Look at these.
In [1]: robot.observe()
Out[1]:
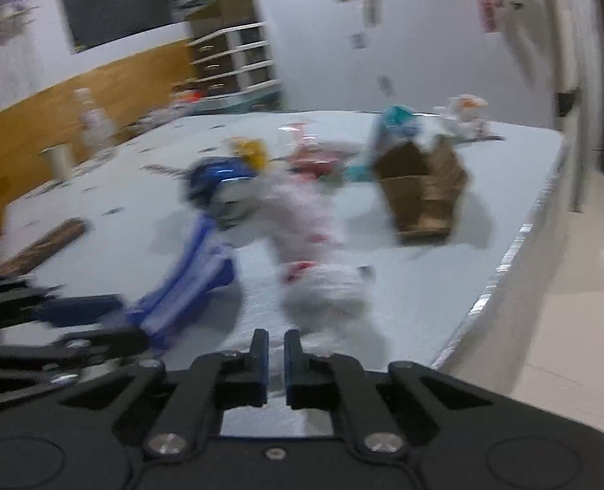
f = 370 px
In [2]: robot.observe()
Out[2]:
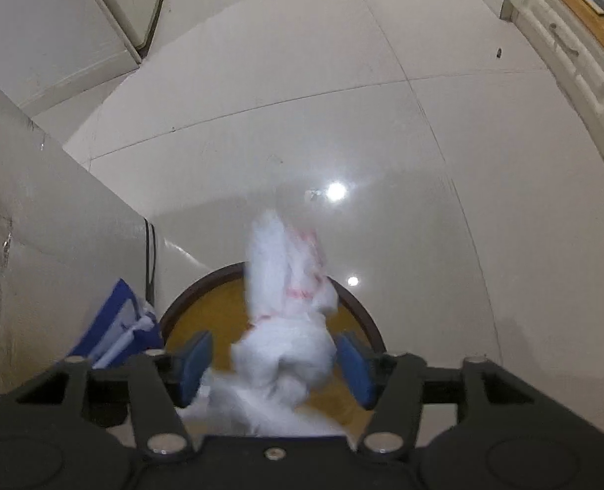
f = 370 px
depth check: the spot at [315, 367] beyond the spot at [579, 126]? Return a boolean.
False
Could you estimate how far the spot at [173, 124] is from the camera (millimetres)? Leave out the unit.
816
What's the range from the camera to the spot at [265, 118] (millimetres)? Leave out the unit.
776
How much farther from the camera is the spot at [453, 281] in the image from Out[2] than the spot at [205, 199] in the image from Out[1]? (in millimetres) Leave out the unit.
239
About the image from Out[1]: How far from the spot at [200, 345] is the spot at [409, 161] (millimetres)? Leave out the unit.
234
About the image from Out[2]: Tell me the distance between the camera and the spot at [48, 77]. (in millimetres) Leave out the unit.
847
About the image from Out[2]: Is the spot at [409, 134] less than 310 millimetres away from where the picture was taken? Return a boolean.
False
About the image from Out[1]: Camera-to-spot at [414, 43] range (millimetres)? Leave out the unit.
1033
